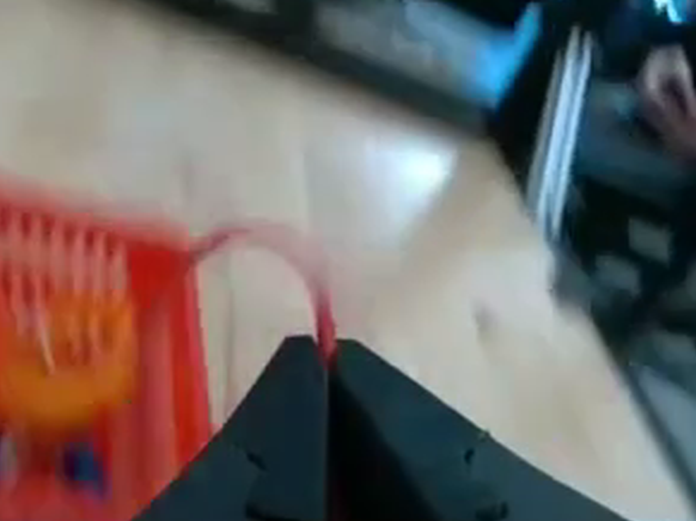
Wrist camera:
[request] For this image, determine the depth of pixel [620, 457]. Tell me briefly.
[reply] Relative to the camera, pixel [620, 457] sits at a depth of 387 mm.
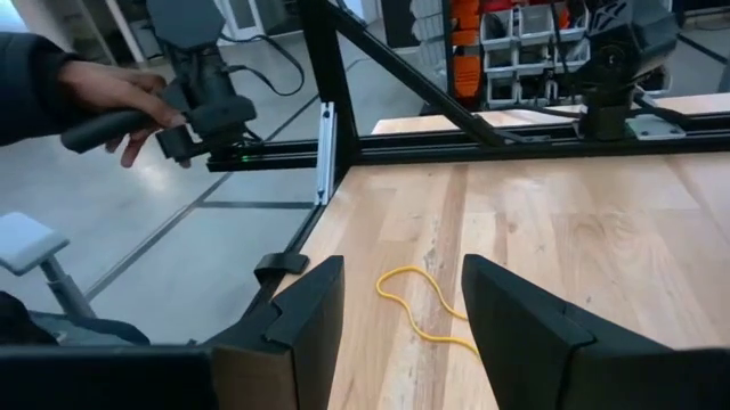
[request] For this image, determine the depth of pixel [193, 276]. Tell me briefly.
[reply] Relative to the camera, pixel [193, 276] sits at a depth of 1792 mm.
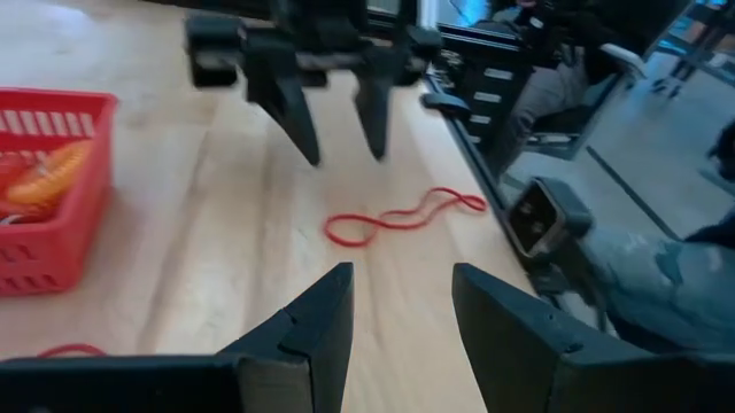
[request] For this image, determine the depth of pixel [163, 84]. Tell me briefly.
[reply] Relative to the camera, pixel [163, 84] sits at a depth of 350 mm.
